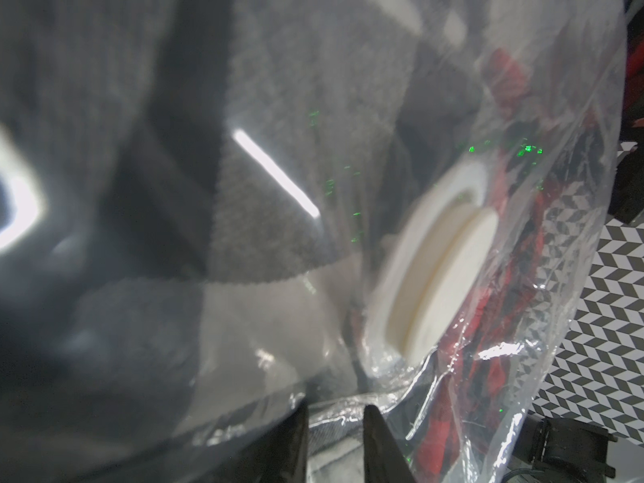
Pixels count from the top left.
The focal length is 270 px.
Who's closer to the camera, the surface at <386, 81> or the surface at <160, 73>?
surface at <160, 73>
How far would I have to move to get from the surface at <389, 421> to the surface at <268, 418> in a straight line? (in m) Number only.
0.076
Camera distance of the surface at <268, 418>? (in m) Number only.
0.083
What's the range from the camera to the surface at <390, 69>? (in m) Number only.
0.068
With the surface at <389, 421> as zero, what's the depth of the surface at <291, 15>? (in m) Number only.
-0.084
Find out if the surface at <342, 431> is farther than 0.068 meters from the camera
yep
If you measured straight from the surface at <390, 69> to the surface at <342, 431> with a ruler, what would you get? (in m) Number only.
0.116
